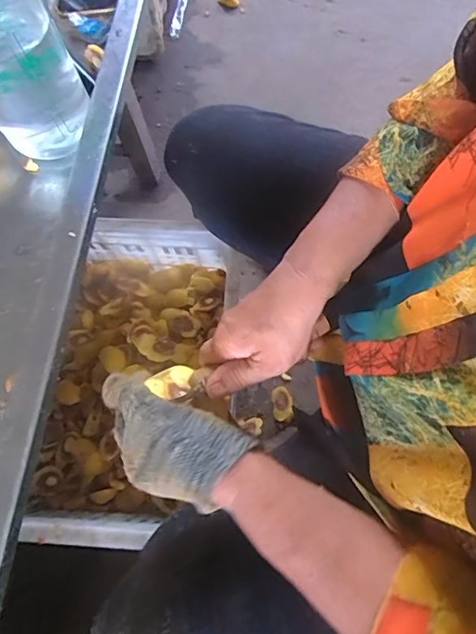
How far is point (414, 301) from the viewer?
27.8 cm

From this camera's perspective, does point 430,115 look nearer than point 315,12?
Yes

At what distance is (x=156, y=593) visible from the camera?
0.395 m

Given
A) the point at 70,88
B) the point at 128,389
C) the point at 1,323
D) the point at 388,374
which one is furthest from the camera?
the point at 70,88

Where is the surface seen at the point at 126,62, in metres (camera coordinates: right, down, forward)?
(-0.110, -0.252, 0.435)

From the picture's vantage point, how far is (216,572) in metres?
0.393

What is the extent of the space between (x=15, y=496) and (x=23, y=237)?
23.2 cm

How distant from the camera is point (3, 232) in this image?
1.486 feet

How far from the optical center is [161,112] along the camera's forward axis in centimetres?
94.1

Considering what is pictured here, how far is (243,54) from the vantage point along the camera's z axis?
3.118 feet

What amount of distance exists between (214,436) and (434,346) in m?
0.151

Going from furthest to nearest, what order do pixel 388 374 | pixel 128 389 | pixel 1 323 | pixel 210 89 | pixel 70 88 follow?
pixel 210 89, pixel 70 88, pixel 1 323, pixel 128 389, pixel 388 374

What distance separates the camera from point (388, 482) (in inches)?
11.87

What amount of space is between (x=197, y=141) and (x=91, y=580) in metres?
0.682

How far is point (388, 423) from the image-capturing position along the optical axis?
311 millimetres

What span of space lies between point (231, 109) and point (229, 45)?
610mm

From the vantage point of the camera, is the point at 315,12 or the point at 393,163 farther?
the point at 315,12

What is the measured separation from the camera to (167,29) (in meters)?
0.982

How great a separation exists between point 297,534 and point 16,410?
21.3 centimetres

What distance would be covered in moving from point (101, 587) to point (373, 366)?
2.210ft

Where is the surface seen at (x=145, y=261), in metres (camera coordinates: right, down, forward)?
(-0.137, -0.085, 0.692)

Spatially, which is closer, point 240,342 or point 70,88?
point 240,342

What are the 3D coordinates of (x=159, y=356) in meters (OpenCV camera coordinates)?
(-0.097, 0.045, 0.602)
